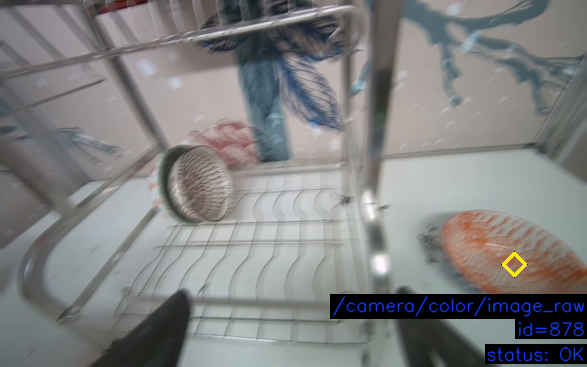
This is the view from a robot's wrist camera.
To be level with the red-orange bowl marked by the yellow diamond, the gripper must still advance 0.12 m.
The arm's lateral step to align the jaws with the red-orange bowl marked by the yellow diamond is 0.27 m to the right.
